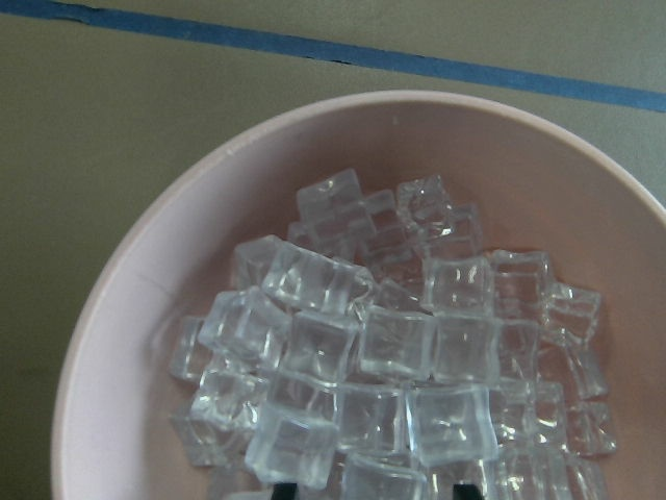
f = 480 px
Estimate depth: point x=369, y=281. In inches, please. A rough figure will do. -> about 7 in
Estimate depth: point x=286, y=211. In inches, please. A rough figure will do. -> about 8 in
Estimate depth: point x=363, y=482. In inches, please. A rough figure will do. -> about 6 in
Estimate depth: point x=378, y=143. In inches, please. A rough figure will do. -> about 7 in
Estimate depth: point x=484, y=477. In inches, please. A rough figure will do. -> about 7 in
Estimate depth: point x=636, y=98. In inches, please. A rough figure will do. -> about 10 in
